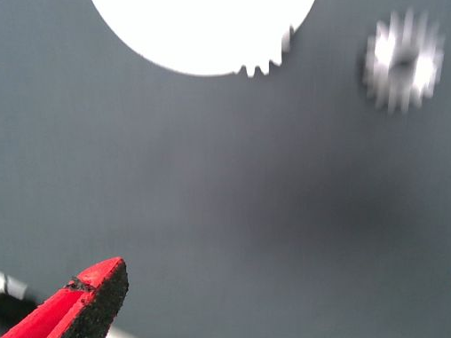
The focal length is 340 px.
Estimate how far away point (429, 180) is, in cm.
21.8
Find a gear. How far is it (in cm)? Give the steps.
Position in the image: (405, 52)
Opposite edges: (398, 107), (409, 10)
Apparent size = √((409 - 398)² + (107 - 10)²) = 98 px
True size ≈ 5.2 cm
Depth = focal length × true size / apparent size = 340 × 5.2 / 98 = 18.0 cm
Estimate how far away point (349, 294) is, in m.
0.24
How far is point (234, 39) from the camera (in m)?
0.19
